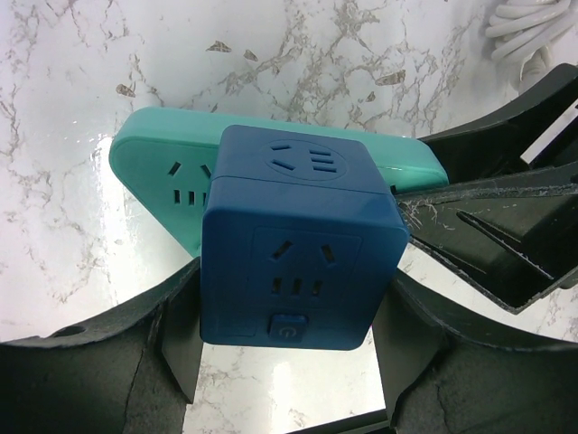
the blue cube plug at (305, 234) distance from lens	9.9 cm
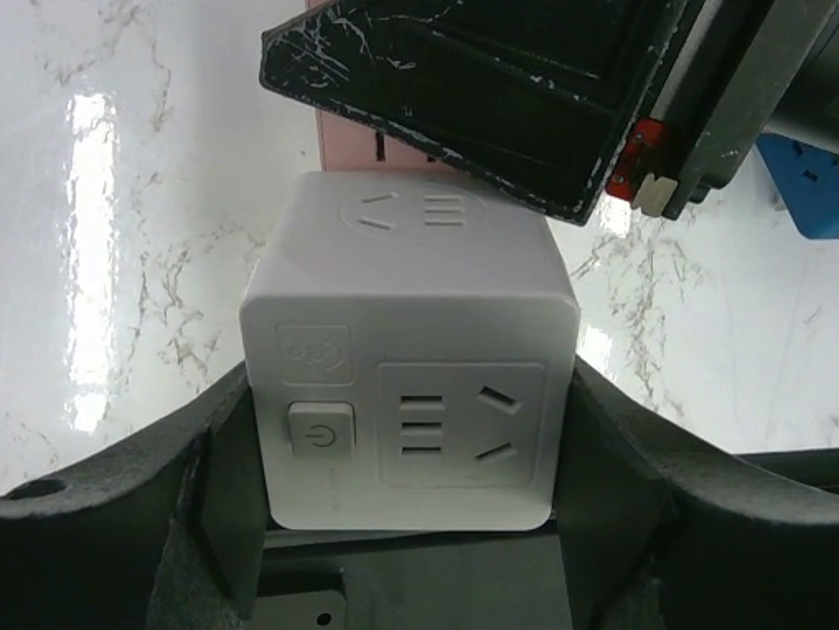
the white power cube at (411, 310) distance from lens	10.8 cm
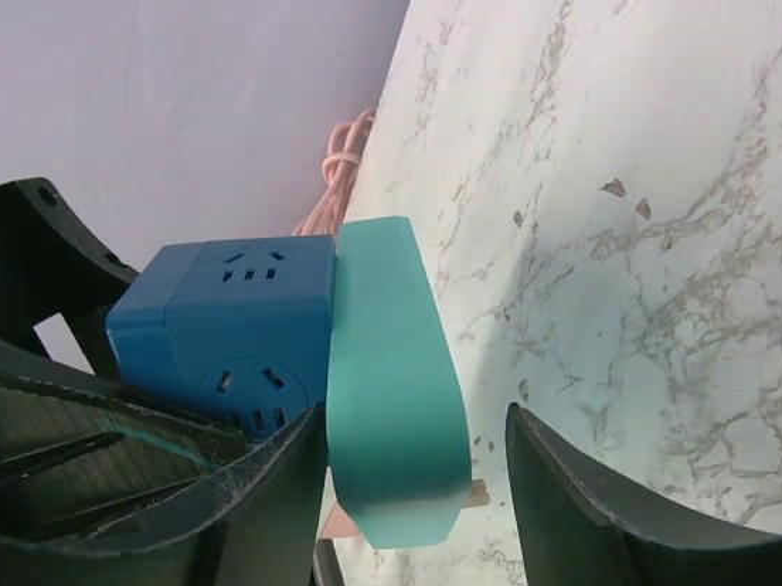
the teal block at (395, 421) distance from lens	12.7 cm
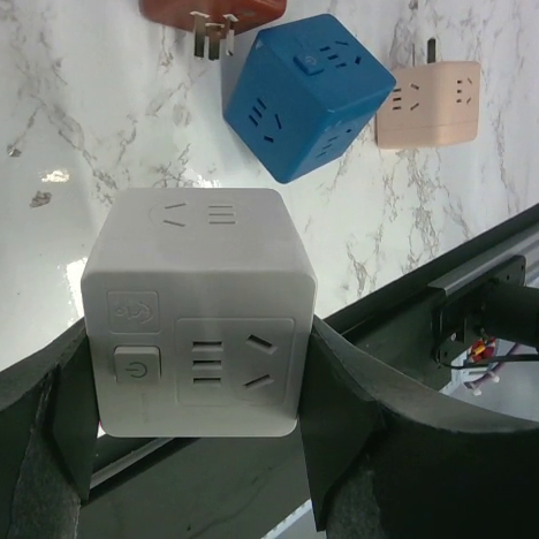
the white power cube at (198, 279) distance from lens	10.8 cm
